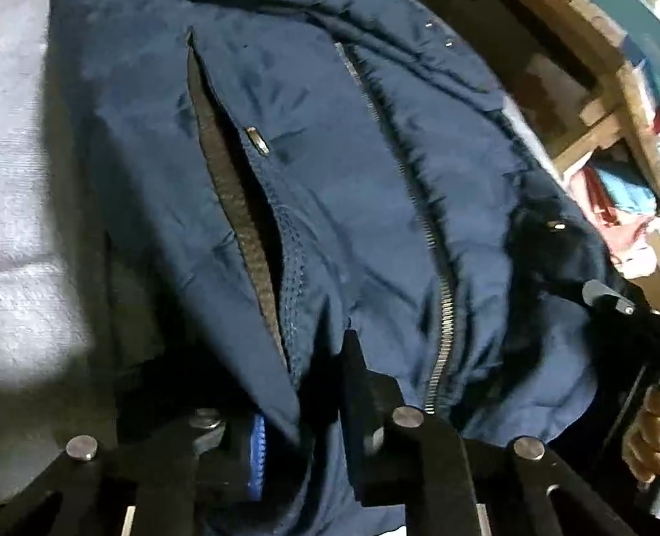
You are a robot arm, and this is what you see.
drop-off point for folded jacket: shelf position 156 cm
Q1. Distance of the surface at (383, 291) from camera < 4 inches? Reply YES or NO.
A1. NO

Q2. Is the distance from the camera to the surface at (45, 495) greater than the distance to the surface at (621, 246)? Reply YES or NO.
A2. NO

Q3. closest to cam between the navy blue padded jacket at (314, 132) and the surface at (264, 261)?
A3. the surface at (264, 261)

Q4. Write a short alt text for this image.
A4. A robot gripper hovers over a navy padded jacket with an open pocket.

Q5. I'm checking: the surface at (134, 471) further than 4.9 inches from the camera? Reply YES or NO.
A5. NO

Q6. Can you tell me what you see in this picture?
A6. A navy blue padded jacket with a metal front zip is lying in front of dark gripper jaws, on or beside a silvery-grey surface.

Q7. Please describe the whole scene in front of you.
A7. A dark blue padded jacket fills most of the view, with a long metal zip and a pocket opening that shows a brownish lining. Black gripper parts with round metal fasteners run along the bottom, and part of a hand shows at the right edge. A shiny grey surface is on the left, while a wooden frame and some colourful fabric are in the upper right.

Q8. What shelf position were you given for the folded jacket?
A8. 156 cm

